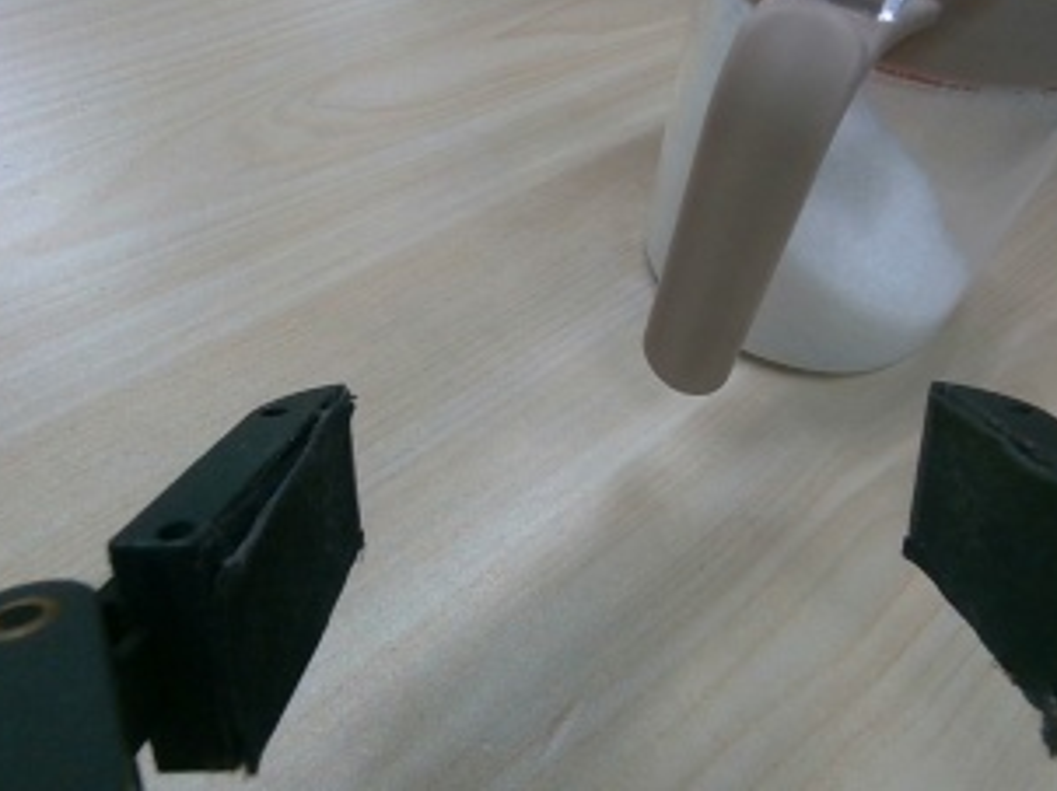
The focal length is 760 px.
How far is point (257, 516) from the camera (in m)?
0.07
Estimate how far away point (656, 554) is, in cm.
14.9
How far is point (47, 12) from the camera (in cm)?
24.6
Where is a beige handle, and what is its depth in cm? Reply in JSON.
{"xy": [806, 47], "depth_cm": 10.0}
